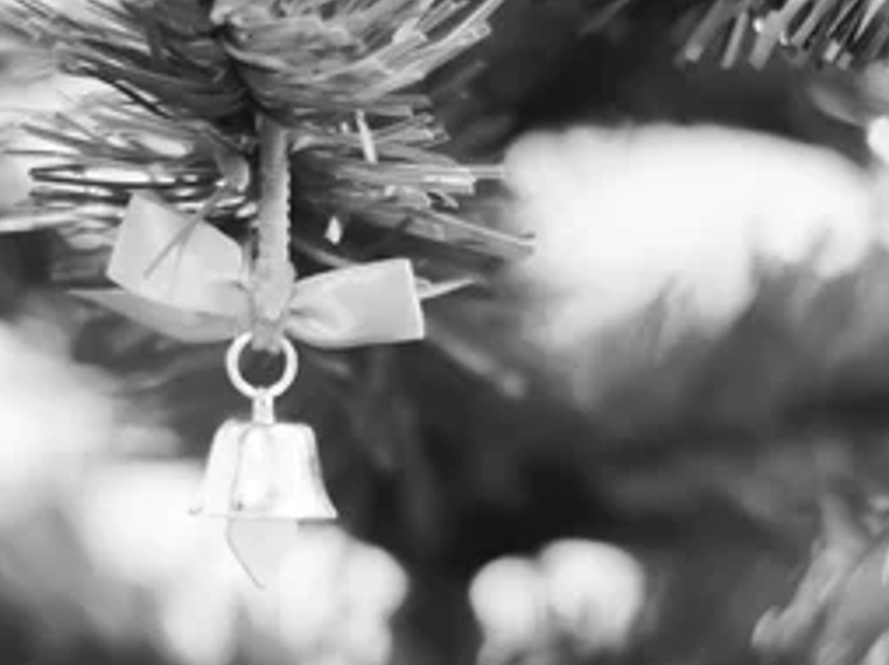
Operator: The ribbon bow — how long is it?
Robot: approx. 1.9 inches
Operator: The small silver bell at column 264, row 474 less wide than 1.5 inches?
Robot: yes
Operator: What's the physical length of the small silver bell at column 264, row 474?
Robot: approx. 1.4 inches
